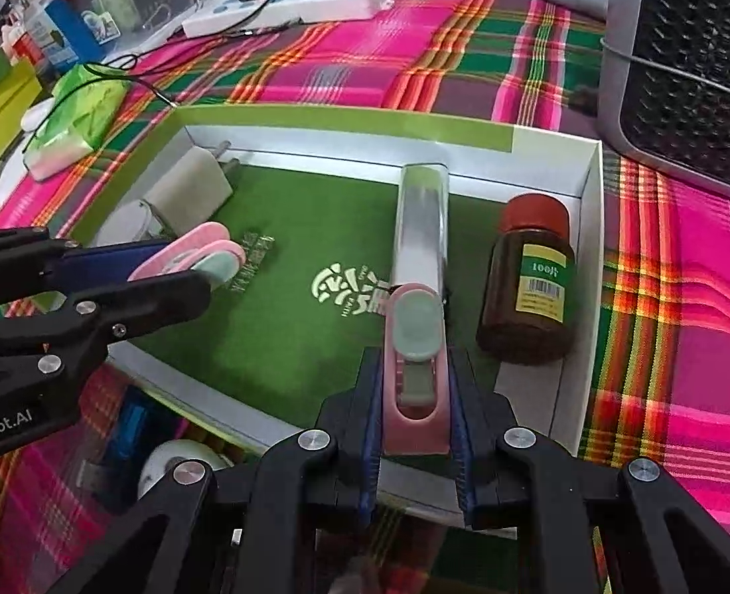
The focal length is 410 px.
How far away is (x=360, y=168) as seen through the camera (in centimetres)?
19.8

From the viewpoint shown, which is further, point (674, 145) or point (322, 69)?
point (322, 69)

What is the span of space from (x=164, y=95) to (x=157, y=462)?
325 mm

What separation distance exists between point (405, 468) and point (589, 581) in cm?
8.7

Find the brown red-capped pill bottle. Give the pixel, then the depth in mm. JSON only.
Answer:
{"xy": [528, 286], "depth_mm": 116}

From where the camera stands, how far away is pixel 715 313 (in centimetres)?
12.3

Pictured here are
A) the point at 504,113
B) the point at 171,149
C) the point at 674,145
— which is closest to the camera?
the point at 674,145

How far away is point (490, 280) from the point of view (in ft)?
0.42

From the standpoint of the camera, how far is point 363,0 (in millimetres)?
297

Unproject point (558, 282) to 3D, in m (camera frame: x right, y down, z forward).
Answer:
(0.059, -0.004, 0.116)

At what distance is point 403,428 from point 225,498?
53mm

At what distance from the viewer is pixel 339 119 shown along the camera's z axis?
0.18m

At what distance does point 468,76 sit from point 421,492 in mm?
228

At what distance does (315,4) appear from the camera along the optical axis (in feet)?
1.03

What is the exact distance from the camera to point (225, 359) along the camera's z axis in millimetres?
161

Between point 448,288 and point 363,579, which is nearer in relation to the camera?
point 363,579

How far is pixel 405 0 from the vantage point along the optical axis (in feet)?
1.08

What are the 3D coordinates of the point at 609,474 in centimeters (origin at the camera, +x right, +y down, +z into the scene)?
(5.0, 3.9, 6.9)
